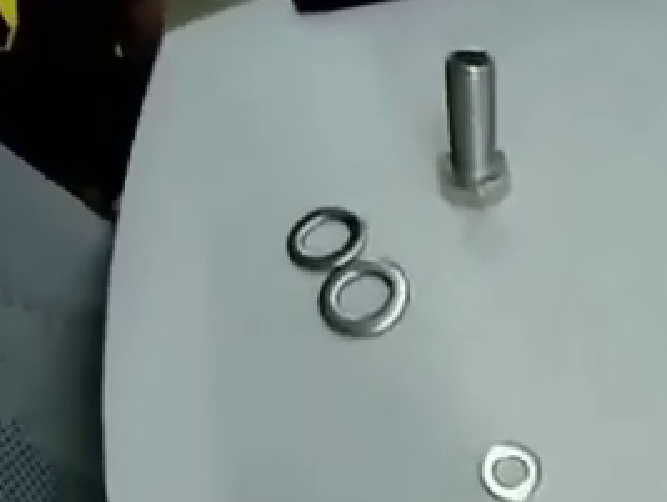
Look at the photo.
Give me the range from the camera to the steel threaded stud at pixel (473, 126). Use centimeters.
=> Approximately 20.5 cm.
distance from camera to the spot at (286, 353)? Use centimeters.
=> Approximately 20.6 cm.
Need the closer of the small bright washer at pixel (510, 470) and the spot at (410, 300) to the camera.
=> The small bright washer at pixel (510, 470).
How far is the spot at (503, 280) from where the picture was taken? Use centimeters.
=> Approximately 20.2 cm.
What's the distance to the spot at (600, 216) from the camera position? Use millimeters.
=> Approximately 212 mm.
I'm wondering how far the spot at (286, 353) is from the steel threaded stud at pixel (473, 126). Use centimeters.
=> Approximately 11.7 cm.
